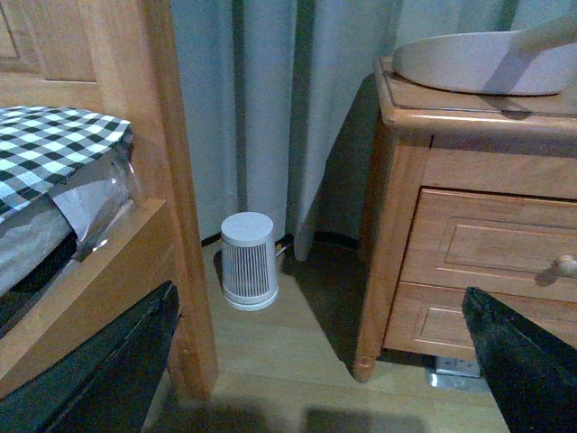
Of the spot at (384, 293) and the spot at (526, 109), the more remote from the camera is the spot at (384, 293).
The camera sees the spot at (424, 404) at a depth of 622 mm.
The z-distance from the camera to the spot at (14, 200) is 242 mm.
